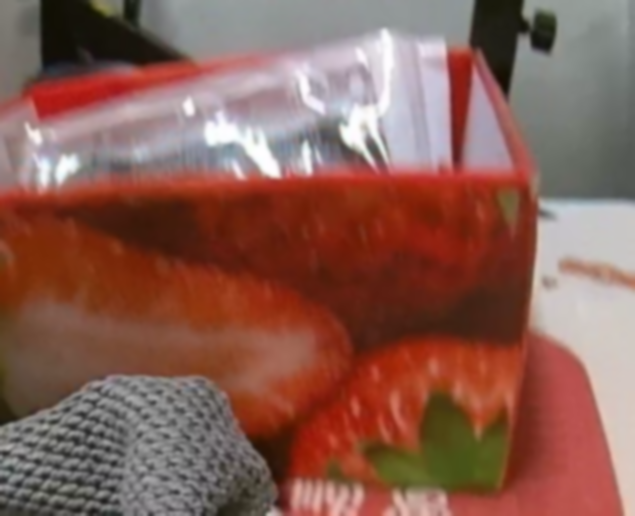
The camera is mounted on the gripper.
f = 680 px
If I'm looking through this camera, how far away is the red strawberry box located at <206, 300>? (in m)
about 0.229 metres
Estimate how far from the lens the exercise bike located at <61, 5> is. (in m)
about 0.857 metres
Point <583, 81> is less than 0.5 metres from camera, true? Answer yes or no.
no
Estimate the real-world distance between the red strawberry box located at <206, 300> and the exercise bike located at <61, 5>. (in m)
about 0.792 metres
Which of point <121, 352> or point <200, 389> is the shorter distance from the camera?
point <200, 389>
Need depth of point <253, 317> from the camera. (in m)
about 0.228 metres
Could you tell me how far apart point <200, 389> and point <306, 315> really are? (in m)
about 0.076 metres
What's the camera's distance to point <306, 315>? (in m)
about 0.224 metres
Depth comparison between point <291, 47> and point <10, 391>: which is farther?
point <291, 47>
